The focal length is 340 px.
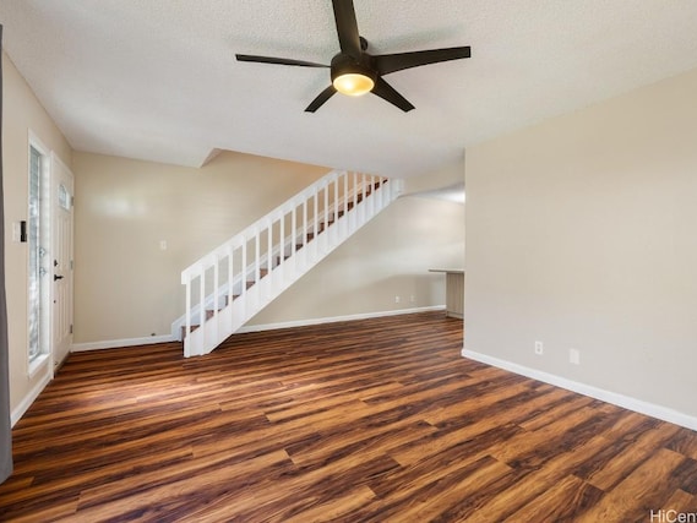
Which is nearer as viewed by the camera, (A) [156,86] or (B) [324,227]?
(A) [156,86]

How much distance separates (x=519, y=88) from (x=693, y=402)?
8.11 ft

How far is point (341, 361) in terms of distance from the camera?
3723 mm

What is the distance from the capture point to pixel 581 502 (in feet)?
5.08

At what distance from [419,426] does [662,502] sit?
1232mm

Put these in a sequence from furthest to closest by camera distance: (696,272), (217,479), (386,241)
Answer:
(386,241), (696,272), (217,479)

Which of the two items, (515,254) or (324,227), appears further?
(324,227)

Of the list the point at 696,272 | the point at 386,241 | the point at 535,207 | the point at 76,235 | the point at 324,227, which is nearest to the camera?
the point at 696,272

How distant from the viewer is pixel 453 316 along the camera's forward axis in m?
6.12

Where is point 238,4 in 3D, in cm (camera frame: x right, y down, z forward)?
(-55, -129, 172)

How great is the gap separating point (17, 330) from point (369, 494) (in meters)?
2.58

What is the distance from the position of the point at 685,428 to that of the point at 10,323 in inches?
178

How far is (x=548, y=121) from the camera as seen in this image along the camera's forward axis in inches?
118

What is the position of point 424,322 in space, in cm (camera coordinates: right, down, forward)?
(131, 105, 575)

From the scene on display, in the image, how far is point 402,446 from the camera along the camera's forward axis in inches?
80.2

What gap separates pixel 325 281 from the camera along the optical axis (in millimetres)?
5821

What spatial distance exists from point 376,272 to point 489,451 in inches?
175

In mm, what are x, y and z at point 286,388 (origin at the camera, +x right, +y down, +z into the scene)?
(-539, 1114, 2972)

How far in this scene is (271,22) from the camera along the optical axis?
1839 millimetres

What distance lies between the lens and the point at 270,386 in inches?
120

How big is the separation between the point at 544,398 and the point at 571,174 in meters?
1.90

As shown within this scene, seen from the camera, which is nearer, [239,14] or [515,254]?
[239,14]

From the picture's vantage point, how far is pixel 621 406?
8.29ft
